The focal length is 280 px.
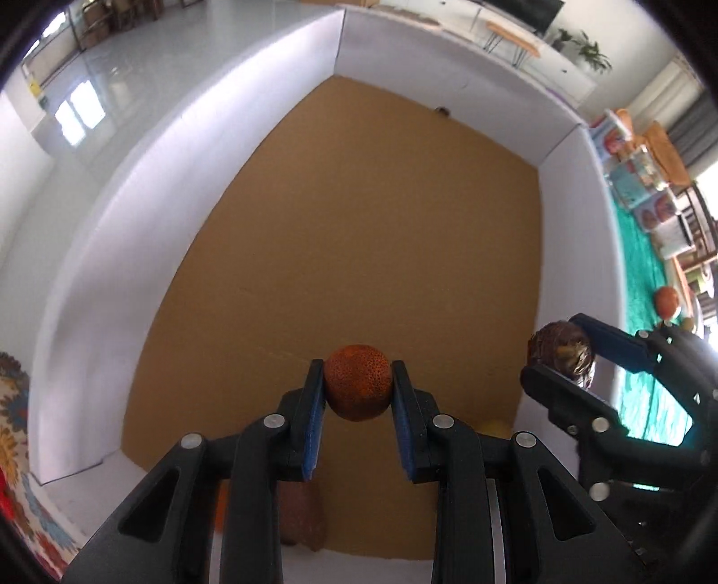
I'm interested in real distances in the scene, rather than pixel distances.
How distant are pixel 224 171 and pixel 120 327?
0.437 feet

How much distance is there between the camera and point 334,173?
21.4 cm

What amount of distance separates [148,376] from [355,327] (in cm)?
15.1

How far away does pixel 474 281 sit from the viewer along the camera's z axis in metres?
0.208

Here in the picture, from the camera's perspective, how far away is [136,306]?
0.435 feet

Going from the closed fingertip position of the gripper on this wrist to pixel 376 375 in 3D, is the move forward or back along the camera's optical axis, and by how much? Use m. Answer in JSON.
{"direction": "back", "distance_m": 0.030}

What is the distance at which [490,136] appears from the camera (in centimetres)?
26.0

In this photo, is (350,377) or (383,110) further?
(383,110)

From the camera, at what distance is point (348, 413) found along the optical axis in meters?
0.098

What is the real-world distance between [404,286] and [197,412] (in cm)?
16.9

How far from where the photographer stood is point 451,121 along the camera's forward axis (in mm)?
262

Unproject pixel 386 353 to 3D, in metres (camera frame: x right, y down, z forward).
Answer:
(0.020, 0.037, 0.182)

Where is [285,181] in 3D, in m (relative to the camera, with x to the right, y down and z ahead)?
(-0.056, -0.093, 0.204)

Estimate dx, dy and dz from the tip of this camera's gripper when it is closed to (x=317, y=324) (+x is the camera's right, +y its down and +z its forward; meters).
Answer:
(-0.025, -0.017, 0.049)

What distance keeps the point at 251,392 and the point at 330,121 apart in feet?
0.809

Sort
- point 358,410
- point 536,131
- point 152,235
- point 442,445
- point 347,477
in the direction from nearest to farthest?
point 442,445 < point 358,410 < point 152,235 < point 347,477 < point 536,131

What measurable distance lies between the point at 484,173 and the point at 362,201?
144 millimetres

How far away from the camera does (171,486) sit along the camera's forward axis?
48 millimetres

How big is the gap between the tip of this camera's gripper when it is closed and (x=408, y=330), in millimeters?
70

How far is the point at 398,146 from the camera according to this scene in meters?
0.234

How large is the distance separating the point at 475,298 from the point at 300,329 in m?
0.135

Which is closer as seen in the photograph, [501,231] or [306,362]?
[306,362]

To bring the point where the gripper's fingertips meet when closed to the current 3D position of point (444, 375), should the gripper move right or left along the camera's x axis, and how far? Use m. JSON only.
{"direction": "right", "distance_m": 0.064}

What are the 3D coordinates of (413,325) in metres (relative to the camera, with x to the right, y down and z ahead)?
(0.040, 0.020, 0.190)

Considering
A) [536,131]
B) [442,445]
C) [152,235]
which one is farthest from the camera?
[536,131]

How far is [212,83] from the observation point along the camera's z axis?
0.110m

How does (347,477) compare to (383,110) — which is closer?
(347,477)
